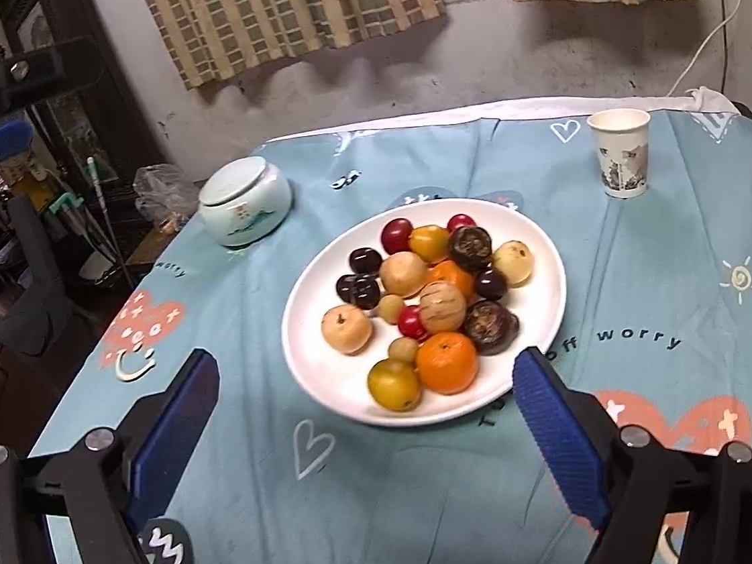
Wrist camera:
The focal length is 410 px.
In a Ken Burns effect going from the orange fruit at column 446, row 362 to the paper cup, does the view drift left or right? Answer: Right
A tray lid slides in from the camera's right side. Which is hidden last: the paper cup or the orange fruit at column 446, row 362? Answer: The orange fruit
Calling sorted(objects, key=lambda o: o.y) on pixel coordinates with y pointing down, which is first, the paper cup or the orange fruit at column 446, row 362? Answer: The paper cup
